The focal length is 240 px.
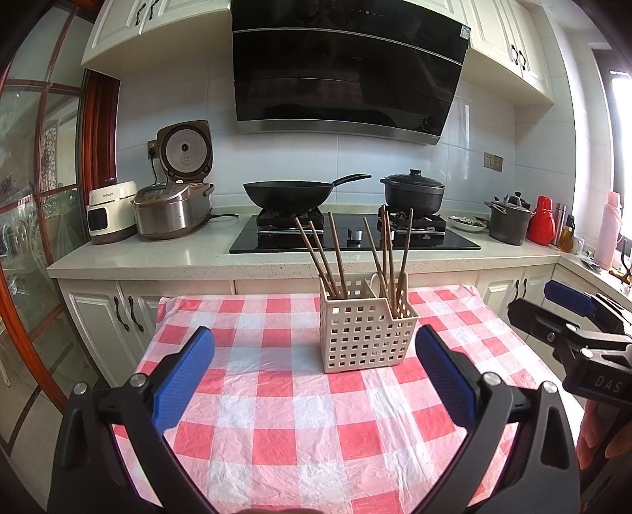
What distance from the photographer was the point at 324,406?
0.311 metres

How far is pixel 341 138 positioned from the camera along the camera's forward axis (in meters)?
1.016

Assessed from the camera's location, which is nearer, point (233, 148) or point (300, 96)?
point (300, 96)

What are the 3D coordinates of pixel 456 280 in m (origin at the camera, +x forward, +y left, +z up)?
(0.654, -0.431, -0.060)

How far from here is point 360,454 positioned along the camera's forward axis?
0.235 meters

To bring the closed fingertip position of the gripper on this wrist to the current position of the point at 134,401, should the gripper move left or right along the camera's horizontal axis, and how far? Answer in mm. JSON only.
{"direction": "left", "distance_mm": 61}

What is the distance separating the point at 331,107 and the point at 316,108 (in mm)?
60

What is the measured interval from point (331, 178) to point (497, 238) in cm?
79.9

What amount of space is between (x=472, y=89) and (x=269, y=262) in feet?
4.832

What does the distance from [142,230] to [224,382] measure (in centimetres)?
64.9

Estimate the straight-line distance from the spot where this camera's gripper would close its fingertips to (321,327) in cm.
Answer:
27.2

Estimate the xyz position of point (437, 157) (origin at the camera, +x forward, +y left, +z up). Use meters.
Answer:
(1.085, -0.645, 0.541)

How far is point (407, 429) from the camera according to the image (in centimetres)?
26.2

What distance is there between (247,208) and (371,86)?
29.93 inches

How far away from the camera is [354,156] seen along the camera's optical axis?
3.458 ft

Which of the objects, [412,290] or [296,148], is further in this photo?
[296,148]

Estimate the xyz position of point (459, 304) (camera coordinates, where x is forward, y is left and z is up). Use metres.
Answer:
(0.558, -0.381, -0.117)

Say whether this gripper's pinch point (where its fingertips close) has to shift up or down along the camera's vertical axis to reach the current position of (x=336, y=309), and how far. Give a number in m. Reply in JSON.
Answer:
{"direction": "down", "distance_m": 0.031}

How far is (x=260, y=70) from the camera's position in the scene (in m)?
0.677

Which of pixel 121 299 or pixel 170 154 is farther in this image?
pixel 170 154

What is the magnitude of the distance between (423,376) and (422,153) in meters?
1.093

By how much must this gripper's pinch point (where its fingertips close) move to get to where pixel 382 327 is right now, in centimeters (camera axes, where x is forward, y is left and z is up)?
(21.2, -10.0, -6.5)

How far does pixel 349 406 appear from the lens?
31.1 cm

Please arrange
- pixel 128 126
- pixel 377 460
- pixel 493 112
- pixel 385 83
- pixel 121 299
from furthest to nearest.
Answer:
pixel 493 112 → pixel 128 126 → pixel 385 83 → pixel 121 299 → pixel 377 460

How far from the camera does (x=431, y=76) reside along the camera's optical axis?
697 millimetres

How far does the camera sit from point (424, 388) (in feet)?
1.083

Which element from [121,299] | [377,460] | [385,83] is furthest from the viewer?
[385,83]
